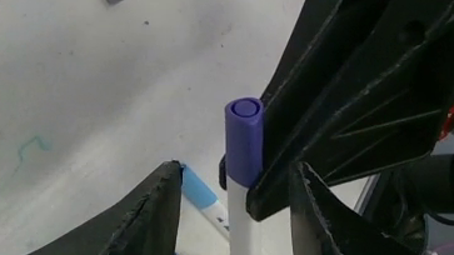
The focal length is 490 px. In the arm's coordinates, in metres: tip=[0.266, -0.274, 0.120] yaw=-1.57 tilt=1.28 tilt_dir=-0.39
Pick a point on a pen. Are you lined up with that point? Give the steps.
Pen: pixel (196, 189)
Spot straight below the gripper: (40, 180)
Gap right in the picture ≈ 0.094 m
Gap up in the picture ≈ -0.001 m
Picture right, in the arm's axes = (cos(yaw), sin(yaw)) = (cos(-1.57), sin(-1.57)) = (0.001, -1.000)
Picture up, in the arm's axes = (-sin(yaw), cos(yaw)) = (1.000, 0.001)
Move = gap right * picture right + gap up * picture up = 0.094 * (0.001, -1.000) + (-0.001) * (1.000, 0.001) = (-0.001, -0.094) m
Goal = tip + move = (0.266, -0.274) + (-0.001, -0.094) = (0.265, -0.368) m
Length of the move = sqrt((-0.001)^2 + (-0.094)^2) = 0.094 m
Lined up (within 0.02 m)? 0.094 >= 0.02, so no
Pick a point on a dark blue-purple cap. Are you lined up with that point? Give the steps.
Dark blue-purple cap: pixel (244, 113)
Spot straight below the gripper: (40, 180)
Gap right in the picture ≈ -0.001 m
Gap up in the picture ≈ 0.016 m
Picture right, in the arm's axes = (cos(yaw), sin(yaw)) = (cos(-1.57), sin(-1.57)) = (0.001, -1.000)
Picture up, in the arm's axes = (-sin(yaw), cos(yaw)) = (1.000, 0.001)
Move = gap right * picture right + gap up * picture up = -0.001 * (0.001, -1.000) + 0.016 * (1.000, 0.001) = (0.016, 0.001) m
Goal = tip + move = (0.266, -0.274) + (0.016, 0.001) = (0.282, -0.273) m
Length of the move = sqrt(0.016^2 + 0.001^2) = 0.016 m
Lined up (within 0.02 m)? 0.016 < 0.02, so yes
